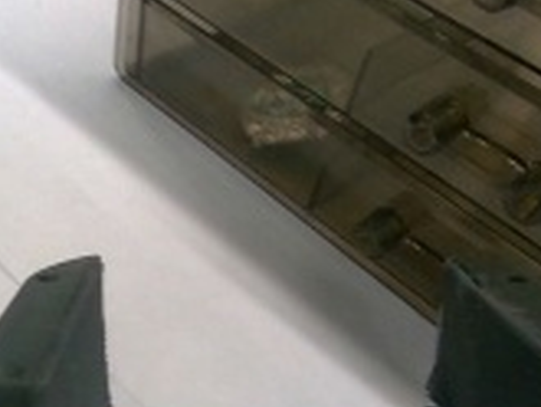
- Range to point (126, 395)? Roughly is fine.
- 15 centimetres
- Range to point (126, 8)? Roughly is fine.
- 21 centimetres
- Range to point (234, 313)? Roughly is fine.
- 18 centimetres
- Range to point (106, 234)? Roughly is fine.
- 19 centimetres
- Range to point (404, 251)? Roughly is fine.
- 18 centimetres
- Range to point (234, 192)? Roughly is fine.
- 21 centimetres
